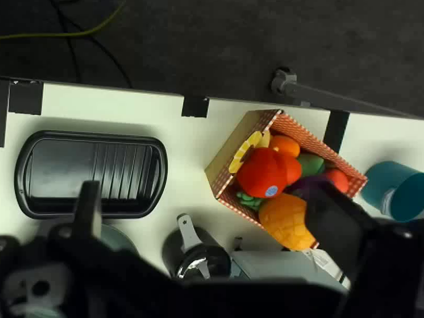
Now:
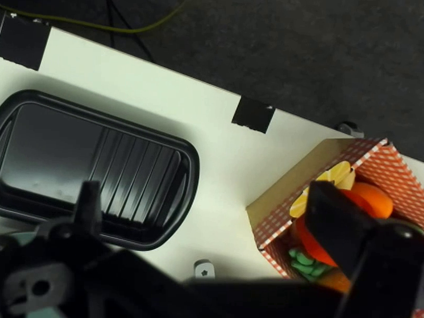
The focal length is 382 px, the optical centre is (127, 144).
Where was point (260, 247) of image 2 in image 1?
[216, 197]
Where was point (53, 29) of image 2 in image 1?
[45, 84]
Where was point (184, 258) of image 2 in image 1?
[169, 216]
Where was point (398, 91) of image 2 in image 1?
[318, 32]
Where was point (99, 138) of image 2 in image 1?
[93, 150]
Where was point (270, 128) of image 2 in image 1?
[208, 113]
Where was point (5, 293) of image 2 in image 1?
on the gripper
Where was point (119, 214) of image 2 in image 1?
[117, 197]
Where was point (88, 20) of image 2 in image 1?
[45, 30]
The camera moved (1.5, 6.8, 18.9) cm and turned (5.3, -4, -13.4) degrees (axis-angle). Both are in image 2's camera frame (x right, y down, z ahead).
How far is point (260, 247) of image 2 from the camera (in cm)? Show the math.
In image 1: (216, 197)
Lens distortion: small
Corrected for the turn = (216, 197) rotated by (-5.3, 4, 13.4) degrees = (227, 258)
Shift in x = 227 - 260 = -33 px
Pixels from centre = 227 - 127 = 100 px
Depth = (focal length · move right - pixels from centre · move ahead) / shift = (382 · 1.5 - 100 · 18.9) / (-33) = (573 - 1890) / (-33) = -1317 / (-33) = 39.9 cm
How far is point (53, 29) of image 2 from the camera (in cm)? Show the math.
In image 1: (45, 84)
Lens distortion: small
Corrected for the turn = (45, 84) rotated by (-5.3, 4, 13.4) degrees = (85, 106)
Shift in y = 106 - 29 = 77 px
Pixels from centre = 106 - 144 = -38 px
Depth = (focal length · move down - pixels from centre · move ahead) / shift = (382 · 6.8 - (-38) · 18.9) / 77 = (2597.6 - (-718.2)) / 77 = 3315.8 / 77 = 43.1 cm
